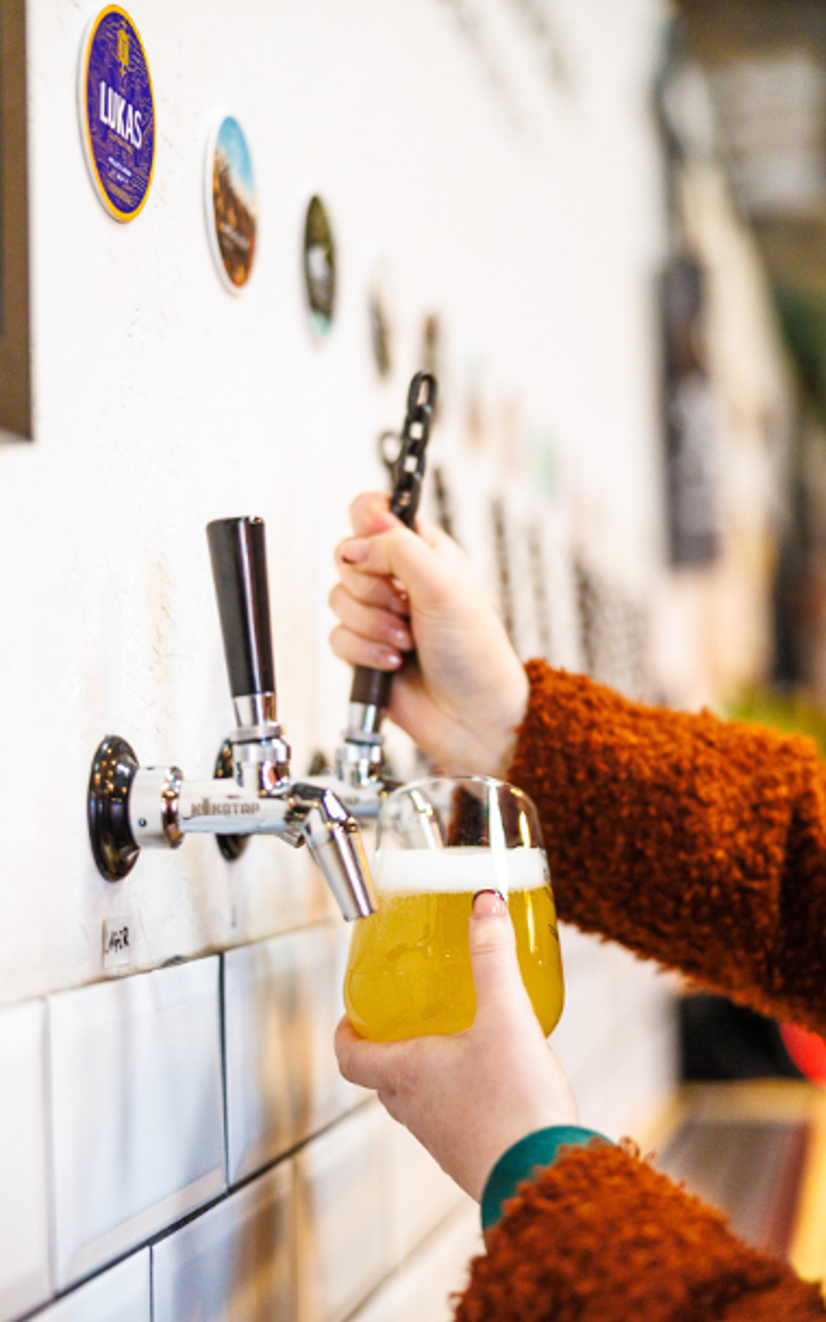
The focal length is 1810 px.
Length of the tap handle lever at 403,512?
Approx. 6.8 inches
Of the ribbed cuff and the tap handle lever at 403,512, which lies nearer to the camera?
The ribbed cuff
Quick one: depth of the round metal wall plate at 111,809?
Approx. 30.5 inches
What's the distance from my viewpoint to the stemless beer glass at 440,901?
Approx. 29.5 inches
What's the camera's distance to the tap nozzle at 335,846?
Approx. 28.4 inches
